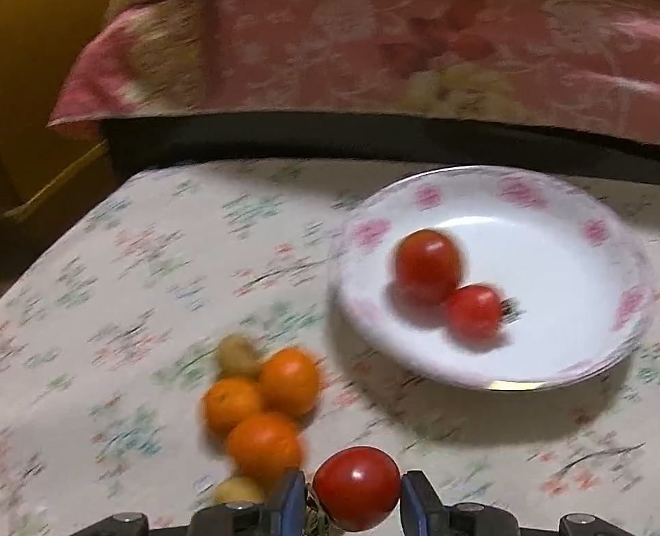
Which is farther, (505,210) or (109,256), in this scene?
(109,256)

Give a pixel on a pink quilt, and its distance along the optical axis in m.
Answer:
[484, 44], 0.328 m

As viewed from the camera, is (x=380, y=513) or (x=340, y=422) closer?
(x=380, y=513)

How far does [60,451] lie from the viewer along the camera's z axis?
243 mm

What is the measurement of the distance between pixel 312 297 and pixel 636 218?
24.3 cm

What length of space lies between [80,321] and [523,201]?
1.022ft

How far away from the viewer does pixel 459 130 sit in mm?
366

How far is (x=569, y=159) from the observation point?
343 millimetres

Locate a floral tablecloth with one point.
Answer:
(71, 381)

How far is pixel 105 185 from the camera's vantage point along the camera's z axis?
92.3cm

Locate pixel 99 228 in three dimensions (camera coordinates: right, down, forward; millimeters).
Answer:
(-191, -39, 401)

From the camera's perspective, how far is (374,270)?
30.4 centimetres

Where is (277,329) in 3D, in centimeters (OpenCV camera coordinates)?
(-3.1, 3.6, 29.8)

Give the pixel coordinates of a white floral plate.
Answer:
[608, 326]

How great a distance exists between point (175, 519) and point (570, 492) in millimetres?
187

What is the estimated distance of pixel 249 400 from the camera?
238 mm

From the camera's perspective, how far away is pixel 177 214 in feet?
1.319

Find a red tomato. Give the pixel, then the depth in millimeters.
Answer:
[356, 488], 131 millimeters

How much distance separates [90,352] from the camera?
11.90 inches

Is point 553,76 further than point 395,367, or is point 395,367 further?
point 553,76

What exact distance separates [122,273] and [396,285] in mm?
199
